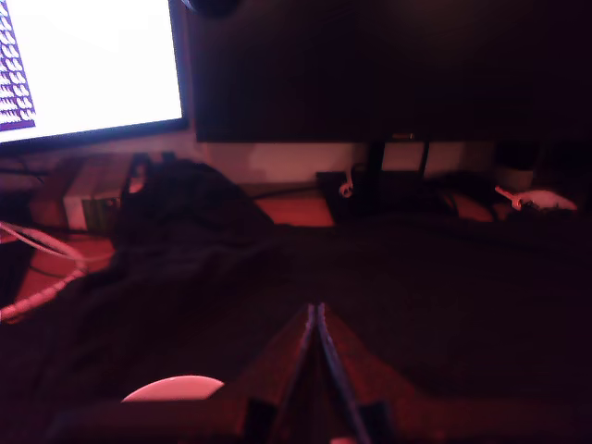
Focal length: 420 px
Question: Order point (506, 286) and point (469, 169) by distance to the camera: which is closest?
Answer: point (506, 286)

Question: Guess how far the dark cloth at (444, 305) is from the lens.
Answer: about 16.7 inches

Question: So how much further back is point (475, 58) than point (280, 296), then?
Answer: about 3.6 inches

